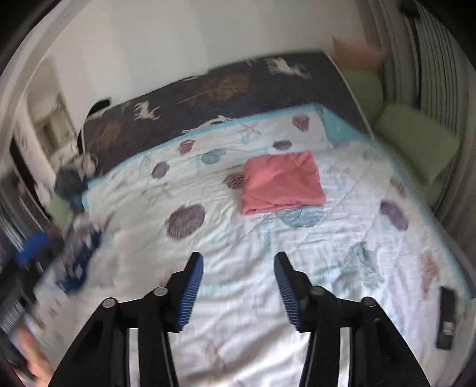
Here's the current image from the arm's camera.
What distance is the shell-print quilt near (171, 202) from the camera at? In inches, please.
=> The depth of the shell-print quilt near (171, 202) is 20 in.
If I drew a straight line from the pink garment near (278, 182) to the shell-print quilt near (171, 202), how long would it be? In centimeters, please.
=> Measured point to point, the pink garment near (278, 182) and the shell-print quilt near (171, 202) are 30 cm apart.
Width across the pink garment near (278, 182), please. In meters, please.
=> In reality, the pink garment near (278, 182) is 0.17 m wide.
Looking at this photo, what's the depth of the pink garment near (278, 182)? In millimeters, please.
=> The distance from the camera to the pink garment near (278, 182) is 402 mm.
